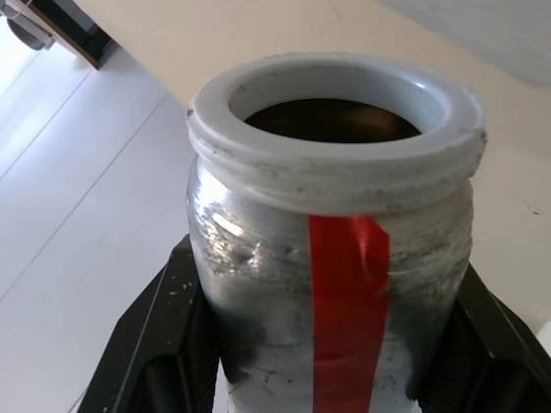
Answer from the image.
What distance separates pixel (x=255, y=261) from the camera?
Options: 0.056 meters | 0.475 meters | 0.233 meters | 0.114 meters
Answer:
0.056 meters
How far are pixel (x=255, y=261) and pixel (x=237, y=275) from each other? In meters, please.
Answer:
0.004 meters
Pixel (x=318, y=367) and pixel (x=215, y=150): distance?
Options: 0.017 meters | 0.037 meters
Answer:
0.037 meters
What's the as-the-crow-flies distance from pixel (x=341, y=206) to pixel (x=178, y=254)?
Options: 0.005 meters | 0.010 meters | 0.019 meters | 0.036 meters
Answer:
0.036 meters
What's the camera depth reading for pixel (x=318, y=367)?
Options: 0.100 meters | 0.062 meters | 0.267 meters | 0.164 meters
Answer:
0.062 meters
